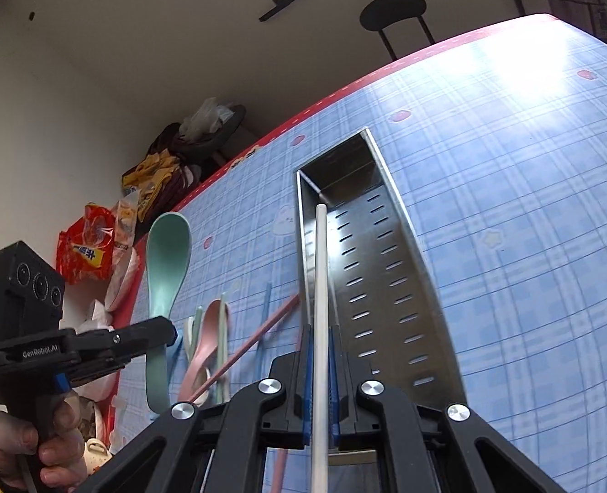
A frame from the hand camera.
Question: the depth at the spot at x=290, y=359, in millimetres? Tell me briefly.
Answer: Roughly 94 mm from the viewpoint.

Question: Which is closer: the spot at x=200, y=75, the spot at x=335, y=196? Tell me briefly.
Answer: The spot at x=335, y=196 is nearer.

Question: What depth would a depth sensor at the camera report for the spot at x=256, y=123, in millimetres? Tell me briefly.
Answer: Roughly 1224 mm.

